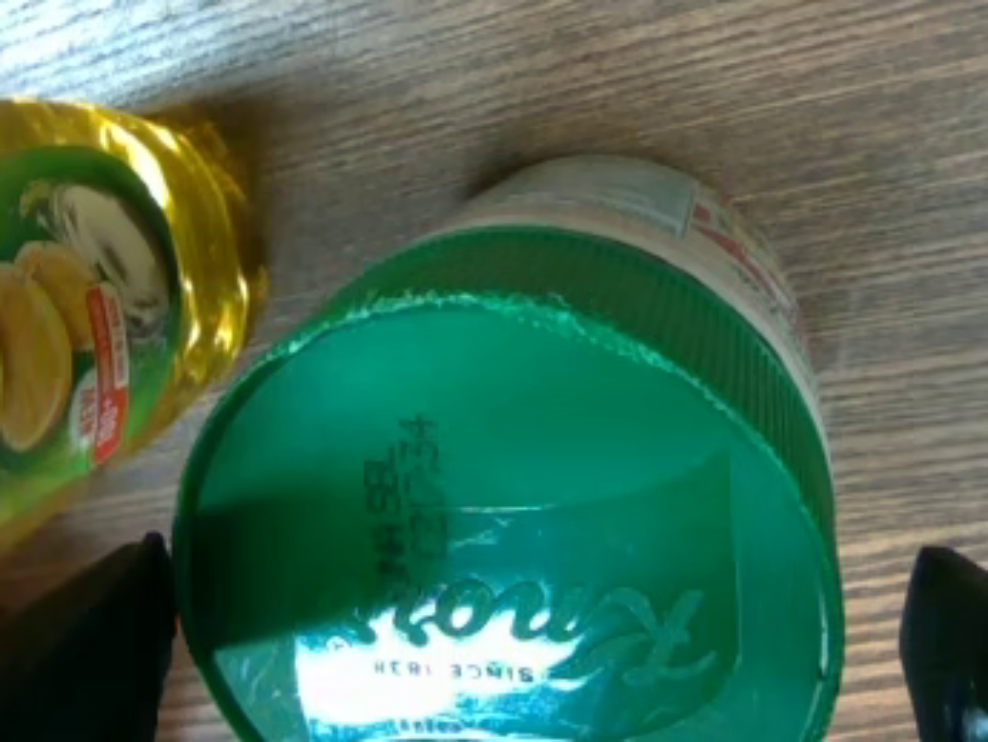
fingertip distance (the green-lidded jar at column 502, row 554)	0.5 in
